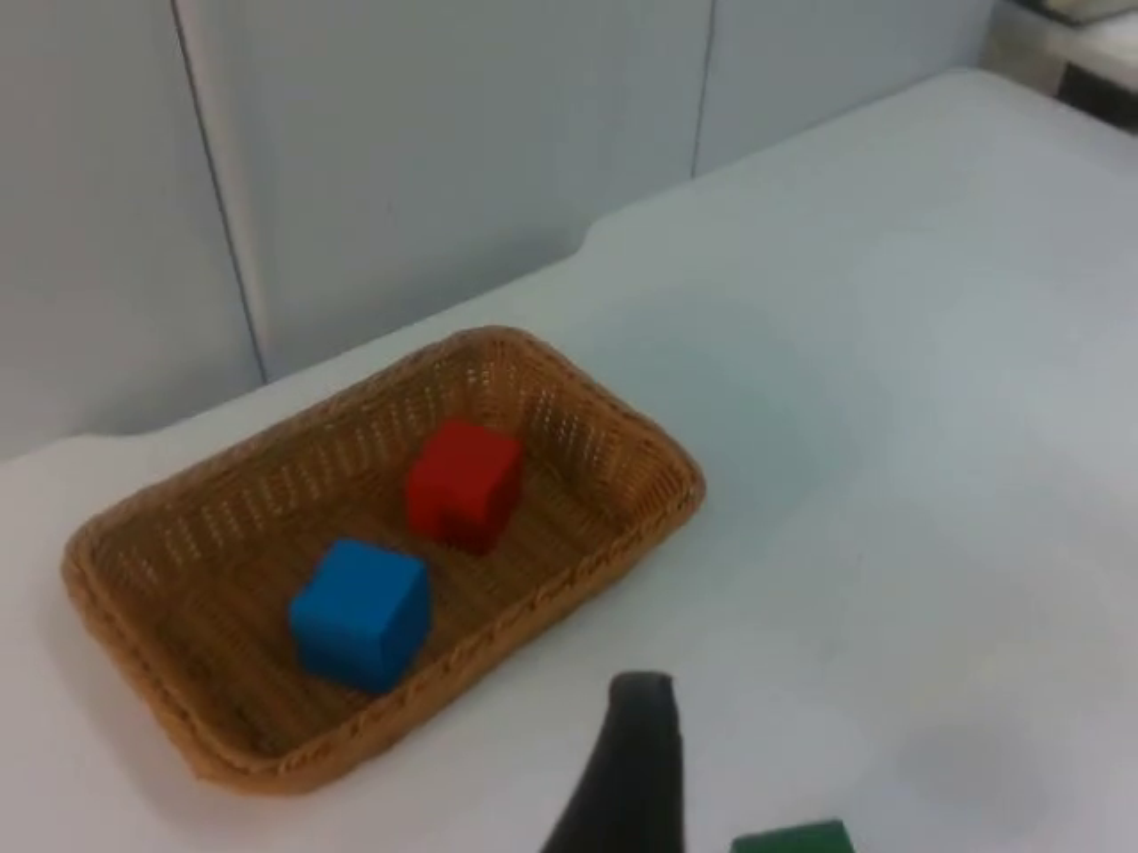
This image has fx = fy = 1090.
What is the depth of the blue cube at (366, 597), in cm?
52.9
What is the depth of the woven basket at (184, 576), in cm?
56.1
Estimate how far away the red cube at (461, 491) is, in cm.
60.4
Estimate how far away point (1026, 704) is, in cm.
56.3
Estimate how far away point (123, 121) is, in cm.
58.3
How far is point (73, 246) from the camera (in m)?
0.61
